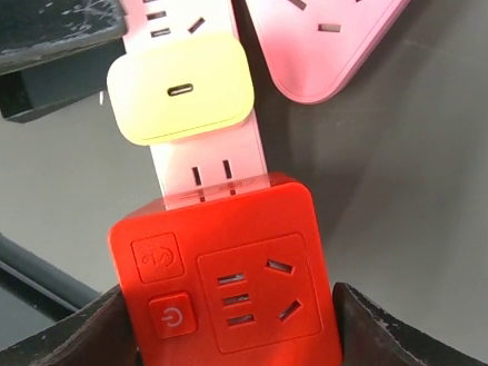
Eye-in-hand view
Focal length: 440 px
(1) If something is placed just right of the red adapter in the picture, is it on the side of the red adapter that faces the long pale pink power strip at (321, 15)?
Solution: Yes
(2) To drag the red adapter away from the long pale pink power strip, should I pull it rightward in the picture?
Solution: No
